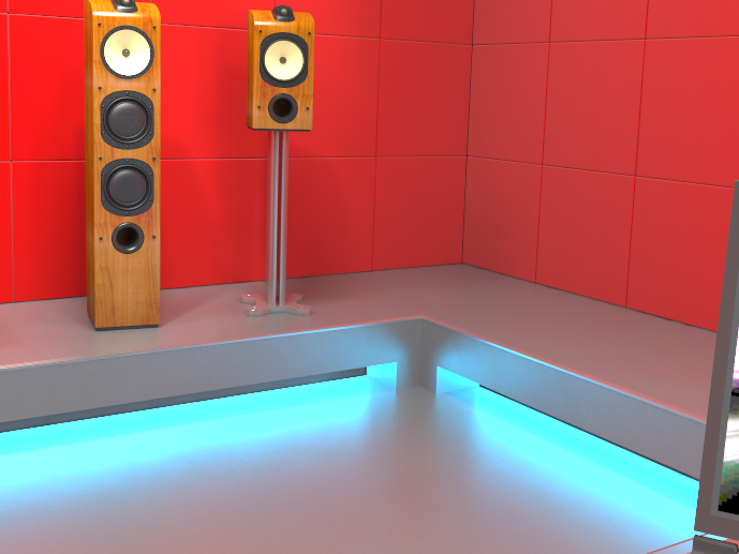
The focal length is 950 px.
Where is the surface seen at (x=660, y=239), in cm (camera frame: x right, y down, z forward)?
(105, -14, 344)

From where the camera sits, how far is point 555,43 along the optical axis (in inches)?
150

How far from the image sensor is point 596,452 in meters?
2.83

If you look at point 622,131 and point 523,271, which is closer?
point 622,131

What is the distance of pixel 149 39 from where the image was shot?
2.89 meters

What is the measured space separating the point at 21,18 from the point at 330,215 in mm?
1440

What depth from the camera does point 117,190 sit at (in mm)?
2945

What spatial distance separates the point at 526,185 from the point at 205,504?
2.16 metres

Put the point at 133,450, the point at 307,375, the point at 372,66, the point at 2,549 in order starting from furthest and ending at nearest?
the point at 372,66
the point at 307,375
the point at 133,450
the point at 2,549

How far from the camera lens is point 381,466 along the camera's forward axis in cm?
267

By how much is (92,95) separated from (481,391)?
5.36 feet

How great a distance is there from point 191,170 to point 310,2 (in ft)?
2.74

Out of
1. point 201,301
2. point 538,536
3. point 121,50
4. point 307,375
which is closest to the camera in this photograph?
point 538,536

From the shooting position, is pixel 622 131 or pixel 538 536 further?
pixel 622 131

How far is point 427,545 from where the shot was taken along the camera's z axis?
222 centimetres

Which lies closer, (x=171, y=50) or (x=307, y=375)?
(x=307, y=375)

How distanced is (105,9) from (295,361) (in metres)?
1.25

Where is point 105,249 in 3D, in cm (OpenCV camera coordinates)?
(-83, -9, 297)

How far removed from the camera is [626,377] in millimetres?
2717

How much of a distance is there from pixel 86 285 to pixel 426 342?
126cm

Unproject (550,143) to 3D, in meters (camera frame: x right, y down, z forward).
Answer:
(0.74, -0.55, 3.87)

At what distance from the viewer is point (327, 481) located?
101 inches

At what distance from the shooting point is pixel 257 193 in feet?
12.5
